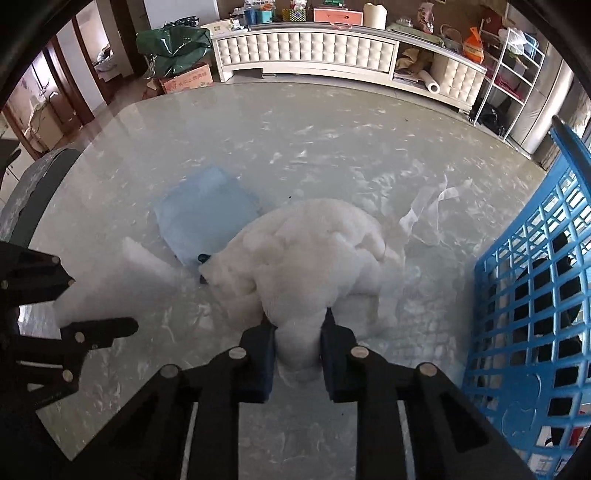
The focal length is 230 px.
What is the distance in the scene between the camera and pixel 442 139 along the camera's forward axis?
0.686 feet

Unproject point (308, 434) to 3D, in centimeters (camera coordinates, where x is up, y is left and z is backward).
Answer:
(-10.8, -0.7, -10.2)

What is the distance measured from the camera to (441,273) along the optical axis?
0.141m

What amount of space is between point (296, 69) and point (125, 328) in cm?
149.3

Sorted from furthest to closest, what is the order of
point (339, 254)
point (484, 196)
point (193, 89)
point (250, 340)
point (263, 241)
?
1. point (193, 89)
2. point (484, 196)
3. point (263, 241)
4. point (339, 254)
5. point (250, 340)

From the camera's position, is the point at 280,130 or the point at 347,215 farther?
the point at 280,130

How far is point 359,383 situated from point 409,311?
0.273ft

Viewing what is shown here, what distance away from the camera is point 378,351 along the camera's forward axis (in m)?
0.122

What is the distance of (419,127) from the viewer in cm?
21.7

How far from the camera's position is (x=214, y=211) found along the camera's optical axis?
16.8 centimetres

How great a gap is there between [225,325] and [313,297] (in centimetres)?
6.7

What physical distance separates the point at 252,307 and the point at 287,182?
10.7cm

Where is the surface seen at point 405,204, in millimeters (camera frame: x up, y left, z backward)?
(39, -88, -167)

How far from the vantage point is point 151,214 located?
0.172 m

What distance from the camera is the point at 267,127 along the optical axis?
0.704 ft

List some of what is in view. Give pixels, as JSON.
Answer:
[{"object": "basket", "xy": [532, 295]}]

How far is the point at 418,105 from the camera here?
0.244 meters

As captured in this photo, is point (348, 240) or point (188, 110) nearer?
point (348, 240)
